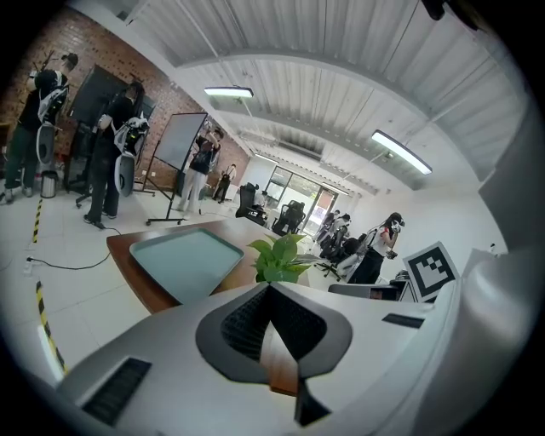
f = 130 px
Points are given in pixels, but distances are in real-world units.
The Euclidean distance from the spot at [305, 178] to the spot at [369, 167] measures 246 cm.
Of the two, the spot at [160, 195] and the spot at [305, 178], the farther is the spot at [305, 178].
The spot at [304, 178] is at a depth of 504 cm.
The distance from the camera to the spot at [369, 167] is 300 cm.
Seen from the camera, the spot at [258, 154] lies at a depth of 526 cm.
